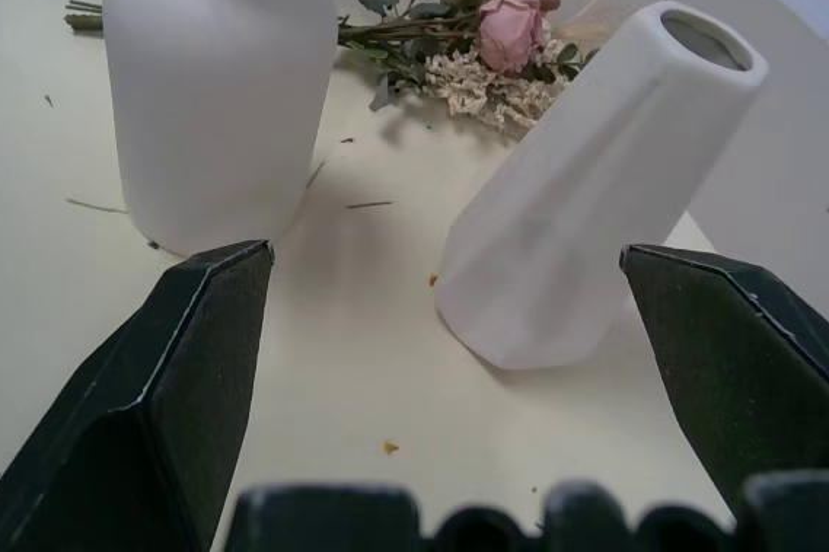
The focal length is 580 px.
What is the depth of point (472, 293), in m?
0.230
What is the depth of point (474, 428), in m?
0.223
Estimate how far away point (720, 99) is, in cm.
16.1
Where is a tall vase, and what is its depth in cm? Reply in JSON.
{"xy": [222, 19], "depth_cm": 16.6}
